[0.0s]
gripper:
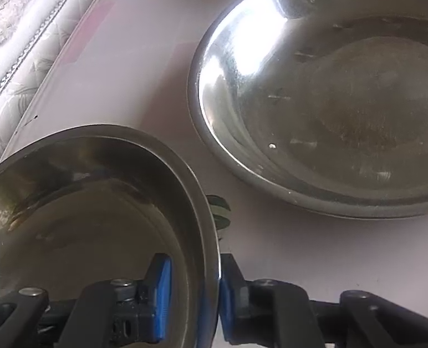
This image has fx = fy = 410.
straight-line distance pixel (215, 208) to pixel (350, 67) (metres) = 0.112
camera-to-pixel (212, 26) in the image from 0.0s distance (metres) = 0.237
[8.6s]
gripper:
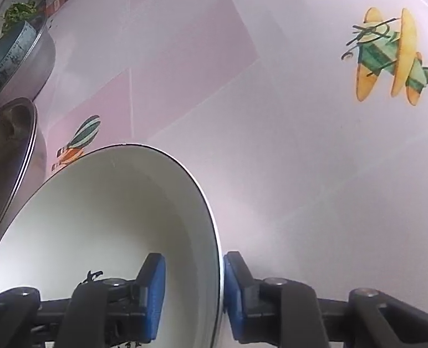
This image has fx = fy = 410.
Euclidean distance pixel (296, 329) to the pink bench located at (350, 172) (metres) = 0.101
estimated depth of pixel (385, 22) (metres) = 0.193
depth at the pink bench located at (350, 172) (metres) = 0.164
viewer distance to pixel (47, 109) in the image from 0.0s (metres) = 0.319
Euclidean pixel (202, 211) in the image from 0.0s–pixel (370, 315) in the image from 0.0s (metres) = 0.078
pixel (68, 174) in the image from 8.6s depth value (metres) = 0.202
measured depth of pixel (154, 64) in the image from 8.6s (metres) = 0.307
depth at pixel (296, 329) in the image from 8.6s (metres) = 0.076
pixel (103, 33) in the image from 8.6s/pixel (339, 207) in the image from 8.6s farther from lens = pixel (103, 33) in the image from 8.6s
